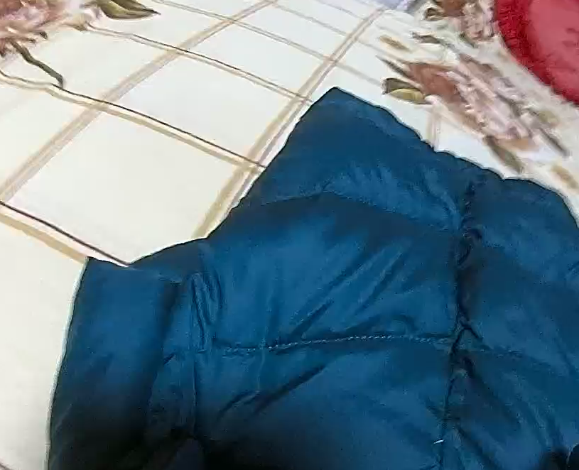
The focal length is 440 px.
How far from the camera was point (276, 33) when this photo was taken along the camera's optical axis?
396 millimetres

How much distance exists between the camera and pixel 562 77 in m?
0.855

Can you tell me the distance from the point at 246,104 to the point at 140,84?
0.242 feet

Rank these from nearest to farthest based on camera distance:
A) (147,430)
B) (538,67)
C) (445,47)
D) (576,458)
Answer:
(576,458) → (147,430) → (445,47) → (538,67)

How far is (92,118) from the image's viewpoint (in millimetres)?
237

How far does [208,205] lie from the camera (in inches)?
8.46

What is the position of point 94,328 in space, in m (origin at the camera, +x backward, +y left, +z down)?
(-0.117, 0.057, 0.024)

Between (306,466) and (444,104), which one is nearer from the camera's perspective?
(306,466)

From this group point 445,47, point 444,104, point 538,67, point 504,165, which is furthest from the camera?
point 538,67

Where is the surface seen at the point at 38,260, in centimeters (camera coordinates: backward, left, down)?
(-16.6, 10.8, 0.5)

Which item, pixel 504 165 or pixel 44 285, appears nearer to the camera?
pixel 44 285

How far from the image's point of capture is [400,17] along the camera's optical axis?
0.611 metres

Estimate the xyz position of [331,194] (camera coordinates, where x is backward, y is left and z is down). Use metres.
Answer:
(-0.165, -0.015, -0.015)

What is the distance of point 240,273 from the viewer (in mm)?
135

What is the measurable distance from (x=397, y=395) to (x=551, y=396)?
0.051m

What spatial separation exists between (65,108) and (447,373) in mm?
251

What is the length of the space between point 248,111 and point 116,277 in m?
0.183

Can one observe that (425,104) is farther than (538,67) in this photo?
No

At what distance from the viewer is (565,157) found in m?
0.462

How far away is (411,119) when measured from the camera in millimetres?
353

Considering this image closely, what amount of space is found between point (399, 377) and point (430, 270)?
41 millimetres

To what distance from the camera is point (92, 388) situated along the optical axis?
0.352 ft

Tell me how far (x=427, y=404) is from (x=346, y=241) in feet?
0.187
